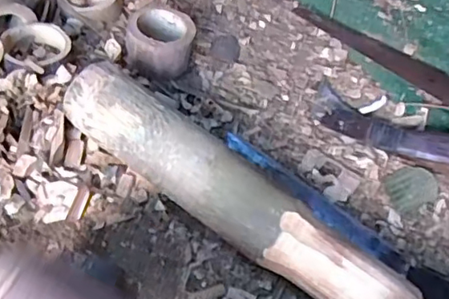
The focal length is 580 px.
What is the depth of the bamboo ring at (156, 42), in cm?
66.8
